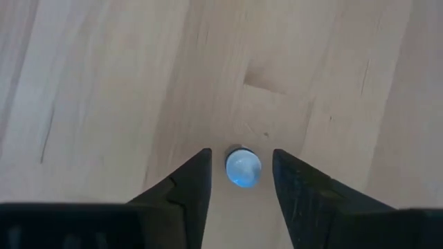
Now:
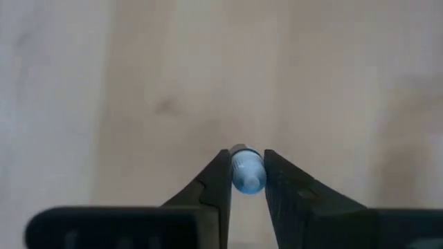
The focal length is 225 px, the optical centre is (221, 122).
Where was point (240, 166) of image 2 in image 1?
moved
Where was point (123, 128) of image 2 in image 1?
[205, 102]
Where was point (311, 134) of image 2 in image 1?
[436, 140]
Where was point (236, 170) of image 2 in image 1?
moved
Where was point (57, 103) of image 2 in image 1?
[131, 61]
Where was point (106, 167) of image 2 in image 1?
[179, 146]
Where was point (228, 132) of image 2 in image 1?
[332, 124]
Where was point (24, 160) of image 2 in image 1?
[83, 125]
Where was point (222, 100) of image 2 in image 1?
[329, 83]
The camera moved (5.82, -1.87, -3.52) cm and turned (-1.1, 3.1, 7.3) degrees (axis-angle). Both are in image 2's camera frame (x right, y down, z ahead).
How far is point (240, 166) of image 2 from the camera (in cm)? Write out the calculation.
Match in image 1: it moved, so can't triangulate
Estimated depth ≈ 9.4 cm
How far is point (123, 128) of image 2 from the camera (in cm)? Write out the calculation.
Match in image 1: (205, 102)
Lens distortion: small
Without the rotation = (205, 102) rotated by (1.1, -3.1, -7.3) degrees = (190, 101)
Disparity in x = 190 - 123 = 67 px
Pixels from centre = 190 - 221 = -31 px
Depth = (focal length × move right - pixels from centre × move ahead) / disparity = (225 × 5.82 - (-31) × (-3.52)) / 67 = (1309.5 - 109.12) / 67 = 1200.38 / 67 = 17.9 cm
